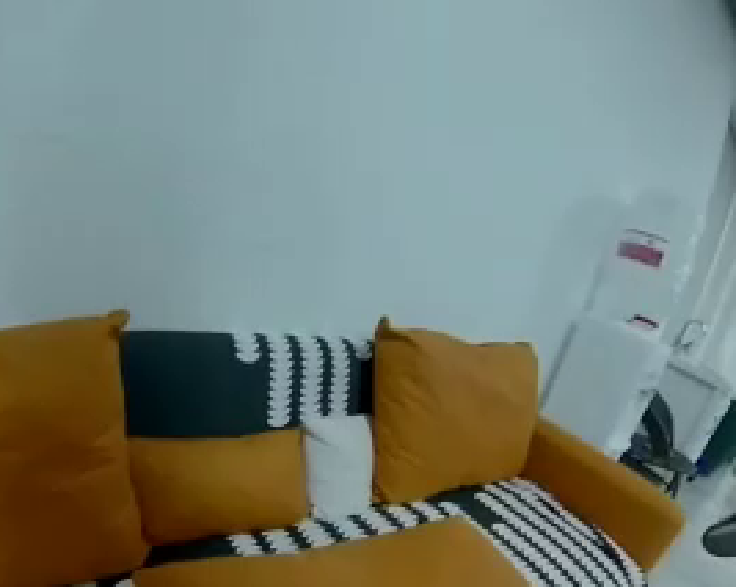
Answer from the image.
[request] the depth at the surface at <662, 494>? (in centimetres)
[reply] 82 centimetres
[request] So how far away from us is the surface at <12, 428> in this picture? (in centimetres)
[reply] 35 centimetres
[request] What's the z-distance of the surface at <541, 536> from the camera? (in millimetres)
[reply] 784 millimetres
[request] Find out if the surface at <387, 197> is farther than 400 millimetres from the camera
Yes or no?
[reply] yes
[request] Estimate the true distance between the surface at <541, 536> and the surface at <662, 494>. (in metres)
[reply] 0.33 metres
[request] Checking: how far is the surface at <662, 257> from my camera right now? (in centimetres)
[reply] 132 centimetres
